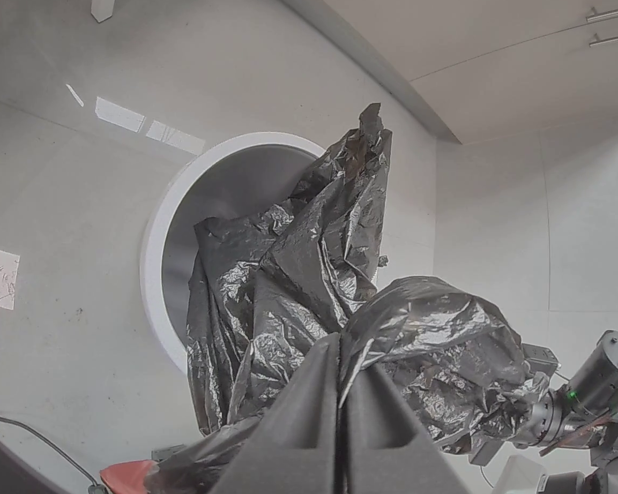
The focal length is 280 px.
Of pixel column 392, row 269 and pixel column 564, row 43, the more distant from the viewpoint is pixel column 392, row 269.
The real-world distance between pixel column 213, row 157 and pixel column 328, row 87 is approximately 531 mm.
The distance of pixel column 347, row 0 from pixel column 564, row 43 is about 501 mm.
